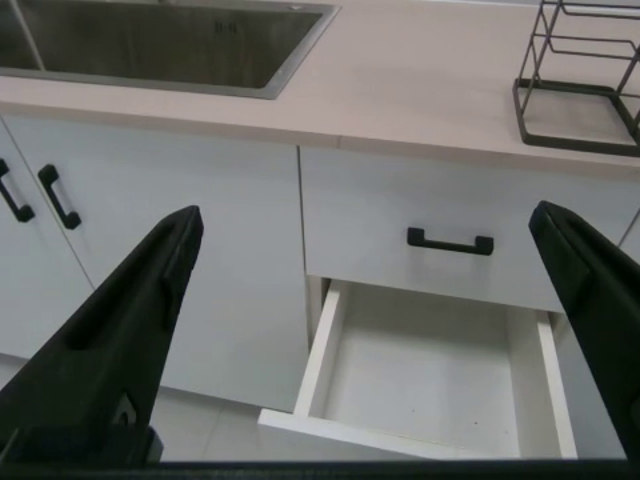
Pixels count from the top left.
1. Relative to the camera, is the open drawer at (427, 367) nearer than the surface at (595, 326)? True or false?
false
